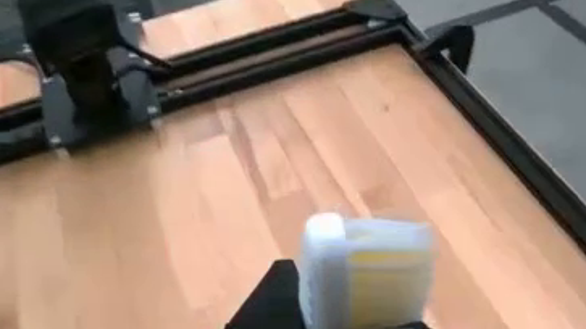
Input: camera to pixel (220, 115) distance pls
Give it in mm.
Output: ~590 mm
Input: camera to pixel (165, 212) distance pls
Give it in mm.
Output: ~505 mm
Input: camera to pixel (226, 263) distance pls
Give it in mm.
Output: ~464 mm
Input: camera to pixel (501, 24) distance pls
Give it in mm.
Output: ~2038 mm
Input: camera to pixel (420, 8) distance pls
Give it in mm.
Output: ~2134 mm
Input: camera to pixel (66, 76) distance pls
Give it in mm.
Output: ~531 mm
